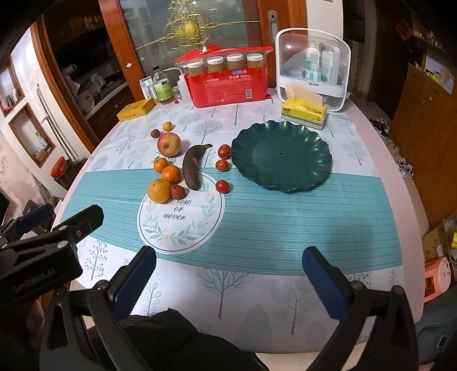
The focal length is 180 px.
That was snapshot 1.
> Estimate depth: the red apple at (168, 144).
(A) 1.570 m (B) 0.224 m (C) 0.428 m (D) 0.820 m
(C)
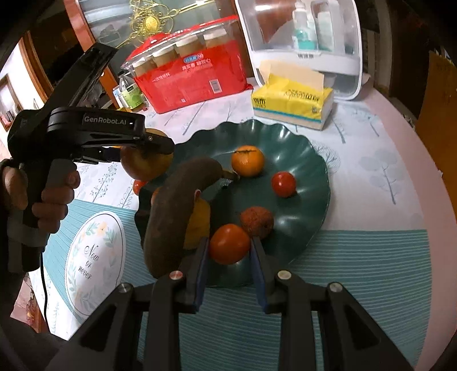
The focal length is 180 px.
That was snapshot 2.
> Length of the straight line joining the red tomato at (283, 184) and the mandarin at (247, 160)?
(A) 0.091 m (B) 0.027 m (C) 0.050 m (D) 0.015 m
(C)
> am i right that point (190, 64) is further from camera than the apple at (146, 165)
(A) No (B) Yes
(B)
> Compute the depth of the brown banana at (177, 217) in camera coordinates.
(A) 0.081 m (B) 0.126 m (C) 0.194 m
(B)
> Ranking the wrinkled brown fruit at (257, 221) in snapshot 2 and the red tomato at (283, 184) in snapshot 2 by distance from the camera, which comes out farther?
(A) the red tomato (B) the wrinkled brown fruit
(A)
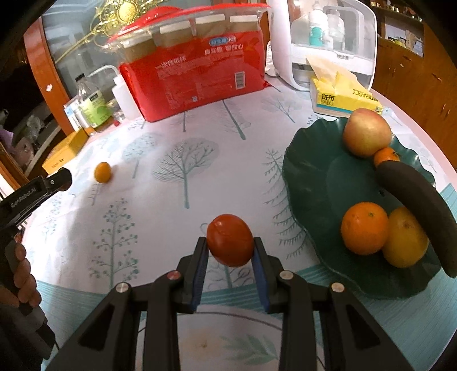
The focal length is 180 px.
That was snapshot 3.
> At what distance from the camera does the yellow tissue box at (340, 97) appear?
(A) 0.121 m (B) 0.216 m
(B)
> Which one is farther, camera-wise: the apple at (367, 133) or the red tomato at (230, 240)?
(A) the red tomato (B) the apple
(B)
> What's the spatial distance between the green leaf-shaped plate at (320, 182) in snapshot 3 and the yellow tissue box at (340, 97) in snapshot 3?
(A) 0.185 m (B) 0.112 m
(A)
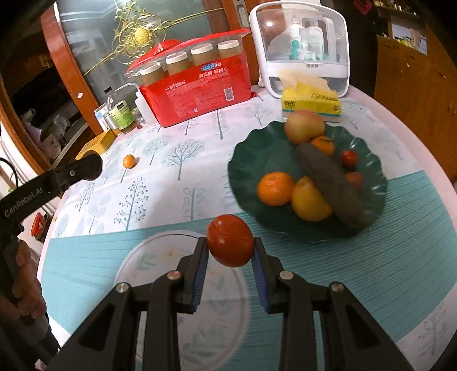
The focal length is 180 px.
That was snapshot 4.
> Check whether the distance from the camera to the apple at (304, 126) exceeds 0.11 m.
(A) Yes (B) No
(A)
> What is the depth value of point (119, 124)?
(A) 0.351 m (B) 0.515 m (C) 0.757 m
(B)
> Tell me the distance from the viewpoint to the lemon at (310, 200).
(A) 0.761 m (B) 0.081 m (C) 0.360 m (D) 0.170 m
(D)
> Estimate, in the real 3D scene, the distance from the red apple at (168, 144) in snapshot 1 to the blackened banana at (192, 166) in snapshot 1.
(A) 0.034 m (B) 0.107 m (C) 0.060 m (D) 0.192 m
(B)
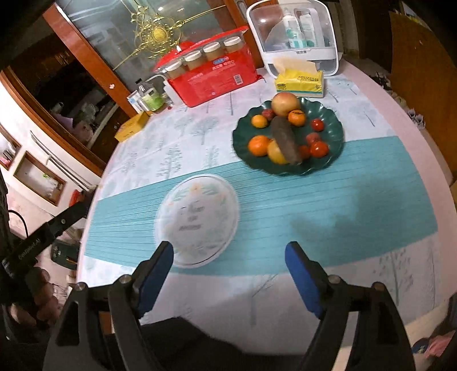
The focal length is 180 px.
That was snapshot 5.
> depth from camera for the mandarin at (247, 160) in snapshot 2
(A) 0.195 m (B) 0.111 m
(A)
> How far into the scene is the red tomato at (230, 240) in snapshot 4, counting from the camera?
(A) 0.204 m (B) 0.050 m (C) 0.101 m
(C)
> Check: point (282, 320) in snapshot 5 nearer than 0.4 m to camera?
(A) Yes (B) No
(A)
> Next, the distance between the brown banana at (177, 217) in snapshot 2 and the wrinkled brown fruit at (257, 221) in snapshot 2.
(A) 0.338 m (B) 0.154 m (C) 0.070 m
(C)
